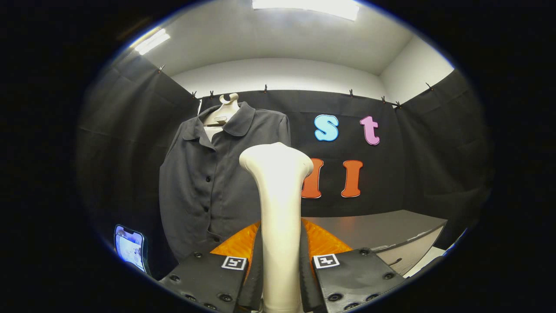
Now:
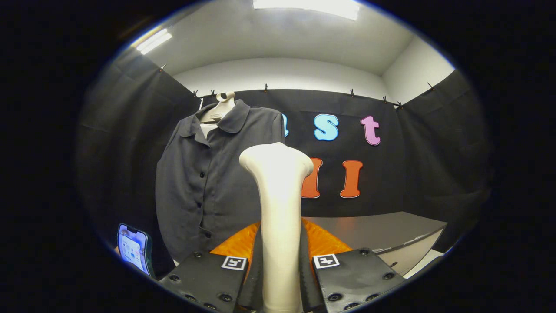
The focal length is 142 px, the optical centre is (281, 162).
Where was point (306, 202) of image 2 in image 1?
[306, 202]
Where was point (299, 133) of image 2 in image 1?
[300, 134]
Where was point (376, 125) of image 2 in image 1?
[375, 125]
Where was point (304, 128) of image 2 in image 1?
[305, 129]
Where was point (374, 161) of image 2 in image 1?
[374, 160]
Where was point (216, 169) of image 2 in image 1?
[223, 173]
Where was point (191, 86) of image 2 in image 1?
[190, 87]
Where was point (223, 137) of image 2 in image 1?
[229, 140]
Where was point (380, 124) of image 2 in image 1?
[379, 124]
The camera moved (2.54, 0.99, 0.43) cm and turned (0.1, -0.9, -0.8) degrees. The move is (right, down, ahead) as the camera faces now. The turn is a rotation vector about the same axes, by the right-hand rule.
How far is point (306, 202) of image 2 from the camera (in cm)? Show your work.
Same point in image 1: (306, 202)
Lens distortion: too large to triangulate
Depth ≈ 99.4 cm
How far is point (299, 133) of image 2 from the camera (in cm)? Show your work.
Same point in image 1: (300, 134)
Lens distortion: small
With the camera's turn undone = (300, 134) rotated by (-0.1, 0.9, 0.8) degrees = (303, 134)
Disparity in x = 303 - 299 = 4 px, too small to triangulate
Depth ≈ 107.4 cm
